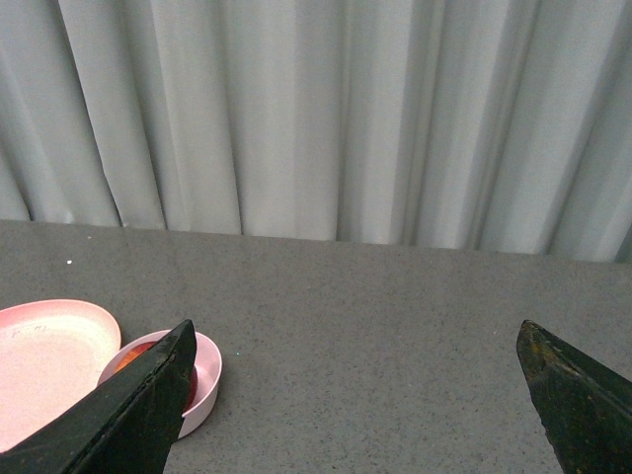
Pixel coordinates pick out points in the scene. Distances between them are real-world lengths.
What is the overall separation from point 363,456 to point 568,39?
60.7cm

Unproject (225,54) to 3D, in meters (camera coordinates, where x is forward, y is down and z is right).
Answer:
(0.579, -0.277, -0.134)

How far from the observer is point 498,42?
0.545 m

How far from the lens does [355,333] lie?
0.512 meters

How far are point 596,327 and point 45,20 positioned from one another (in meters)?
0.882

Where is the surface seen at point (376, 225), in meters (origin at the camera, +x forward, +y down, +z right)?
(0.709, -0.029, 0.108)

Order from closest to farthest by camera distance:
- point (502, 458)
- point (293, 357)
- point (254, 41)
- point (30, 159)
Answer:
point (502, 458) < point (293, 357) < point (254, 41) < point (30, 159)

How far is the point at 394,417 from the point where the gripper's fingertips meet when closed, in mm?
354

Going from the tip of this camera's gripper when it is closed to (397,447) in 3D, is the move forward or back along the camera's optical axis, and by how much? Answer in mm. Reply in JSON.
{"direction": "forward", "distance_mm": 278}

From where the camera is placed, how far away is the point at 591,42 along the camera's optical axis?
53.8 centimetres

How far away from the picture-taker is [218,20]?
0.550 m

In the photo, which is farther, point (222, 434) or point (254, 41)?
point (254, 41)

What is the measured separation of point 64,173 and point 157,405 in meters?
0.745

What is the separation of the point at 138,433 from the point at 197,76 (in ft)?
1.928

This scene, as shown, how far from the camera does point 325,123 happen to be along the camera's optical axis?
613 millimetres

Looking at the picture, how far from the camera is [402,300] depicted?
0.571 metres

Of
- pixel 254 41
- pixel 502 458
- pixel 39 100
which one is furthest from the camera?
pixel 39 100

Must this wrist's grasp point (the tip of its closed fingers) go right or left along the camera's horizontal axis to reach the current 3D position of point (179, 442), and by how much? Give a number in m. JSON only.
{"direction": "left", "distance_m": 0.142}

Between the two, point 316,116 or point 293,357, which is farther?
point 316,116

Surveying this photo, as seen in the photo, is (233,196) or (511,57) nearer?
(511,57)

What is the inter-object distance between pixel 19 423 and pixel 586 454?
50.3 cm

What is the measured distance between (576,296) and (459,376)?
0.889 ft

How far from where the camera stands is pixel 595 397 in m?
0.074

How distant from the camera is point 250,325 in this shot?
523mm

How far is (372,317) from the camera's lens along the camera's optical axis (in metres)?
0.538

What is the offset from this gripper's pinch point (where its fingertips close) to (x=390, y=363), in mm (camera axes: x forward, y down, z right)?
(368, 123, 80)

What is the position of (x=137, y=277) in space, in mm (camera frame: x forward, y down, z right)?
(615, 57, -280)
